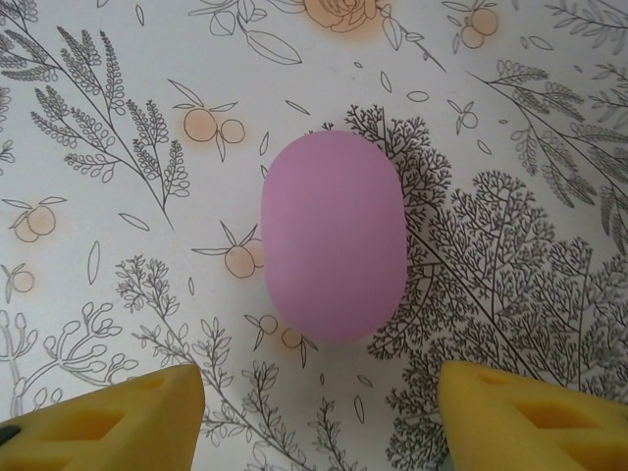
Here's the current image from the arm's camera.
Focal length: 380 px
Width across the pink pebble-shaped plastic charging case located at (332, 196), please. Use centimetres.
4.0 centimetres
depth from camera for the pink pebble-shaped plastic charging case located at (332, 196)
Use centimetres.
10.6 centimetres
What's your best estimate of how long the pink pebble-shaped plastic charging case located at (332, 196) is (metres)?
0.059 metres
